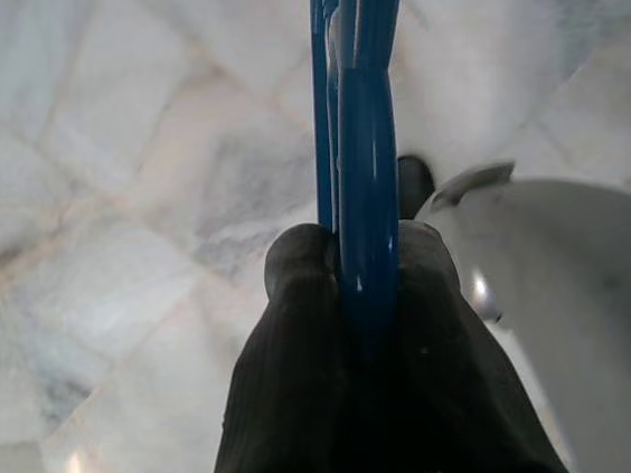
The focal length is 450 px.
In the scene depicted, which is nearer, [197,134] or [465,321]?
[465,321]

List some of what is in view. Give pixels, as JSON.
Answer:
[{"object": "blue hanger", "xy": [360, 94]}]

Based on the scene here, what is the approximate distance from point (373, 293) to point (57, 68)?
2.298ft

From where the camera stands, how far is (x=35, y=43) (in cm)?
60.9

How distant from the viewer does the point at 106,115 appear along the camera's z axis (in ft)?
2.043

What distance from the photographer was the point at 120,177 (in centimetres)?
64.2

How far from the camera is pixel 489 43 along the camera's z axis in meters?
0.547

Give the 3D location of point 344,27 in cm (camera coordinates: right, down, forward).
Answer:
(0.4, -3.2, 6.7)

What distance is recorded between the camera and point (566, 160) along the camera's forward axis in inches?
22.48

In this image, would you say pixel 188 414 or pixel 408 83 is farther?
pixel 188 414

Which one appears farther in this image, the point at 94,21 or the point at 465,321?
the point at 94,21

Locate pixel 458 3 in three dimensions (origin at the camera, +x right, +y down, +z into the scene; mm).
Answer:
(174, -284, 540)

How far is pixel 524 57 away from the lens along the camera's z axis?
548 millimetres

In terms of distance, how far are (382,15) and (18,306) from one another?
81.8 centimetres

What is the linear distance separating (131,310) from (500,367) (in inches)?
27.75

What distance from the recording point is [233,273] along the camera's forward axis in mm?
658

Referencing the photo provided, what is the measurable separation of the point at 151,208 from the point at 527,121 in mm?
523

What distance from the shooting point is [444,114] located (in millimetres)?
572
